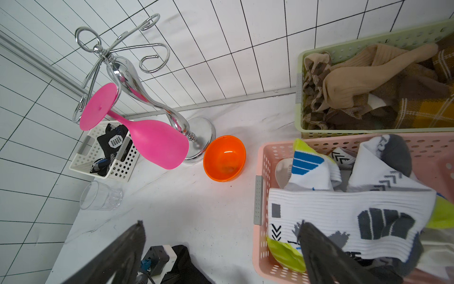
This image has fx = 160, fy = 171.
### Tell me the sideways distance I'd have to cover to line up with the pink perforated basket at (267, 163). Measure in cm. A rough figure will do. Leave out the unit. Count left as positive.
-10

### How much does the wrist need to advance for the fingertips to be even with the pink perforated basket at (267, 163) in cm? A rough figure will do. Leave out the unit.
22

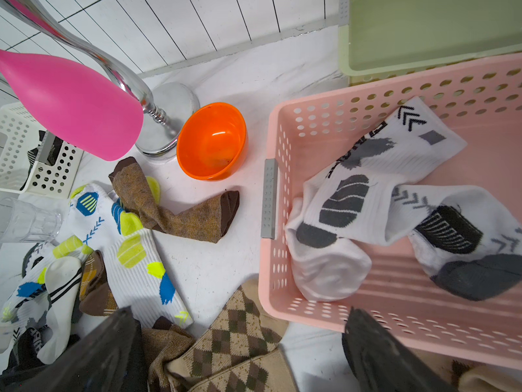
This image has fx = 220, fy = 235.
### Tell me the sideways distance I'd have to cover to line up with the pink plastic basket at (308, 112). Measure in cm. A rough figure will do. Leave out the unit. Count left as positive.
-8

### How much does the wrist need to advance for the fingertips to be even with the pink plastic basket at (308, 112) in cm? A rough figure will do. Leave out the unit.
21

